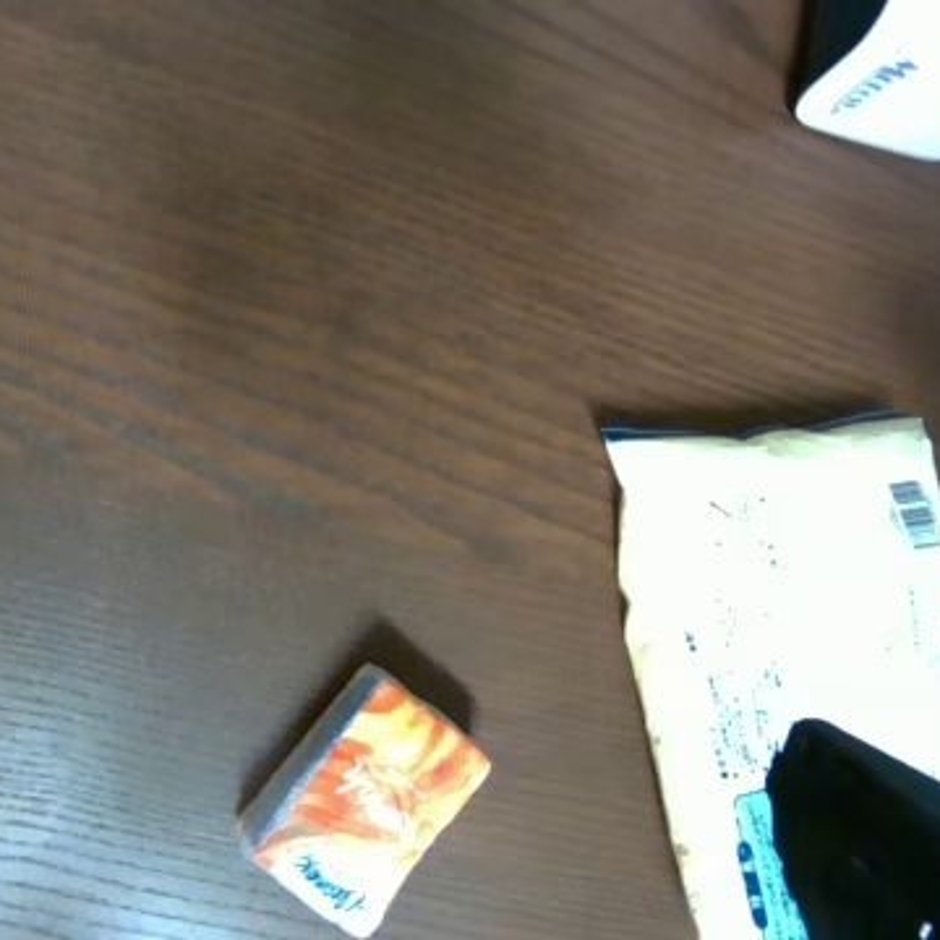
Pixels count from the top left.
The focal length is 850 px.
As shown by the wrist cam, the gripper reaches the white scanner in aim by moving up.
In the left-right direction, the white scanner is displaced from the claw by 208 mm to the right.
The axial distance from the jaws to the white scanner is 262 mm.
